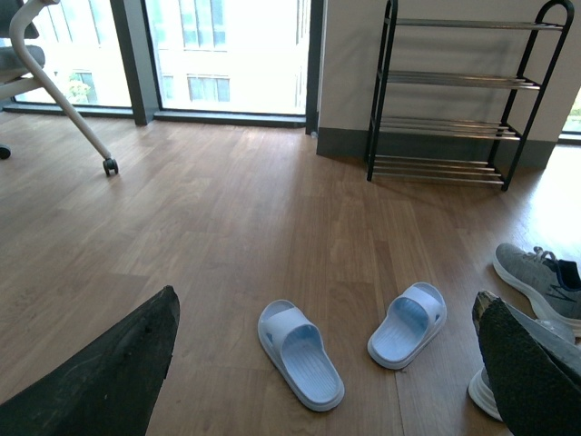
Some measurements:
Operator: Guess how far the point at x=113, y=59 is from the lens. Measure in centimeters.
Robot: The point at x=113, y=59 sits about 198.1cm away.
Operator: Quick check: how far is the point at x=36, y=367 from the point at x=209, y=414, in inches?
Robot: About 12.8in.
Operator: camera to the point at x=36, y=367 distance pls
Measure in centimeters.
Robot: About 62.8cm.
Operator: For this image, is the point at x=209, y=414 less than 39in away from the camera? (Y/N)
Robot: Y
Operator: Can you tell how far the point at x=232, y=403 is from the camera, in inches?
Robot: I'd say 23.0in.
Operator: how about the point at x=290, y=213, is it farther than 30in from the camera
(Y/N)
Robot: Y
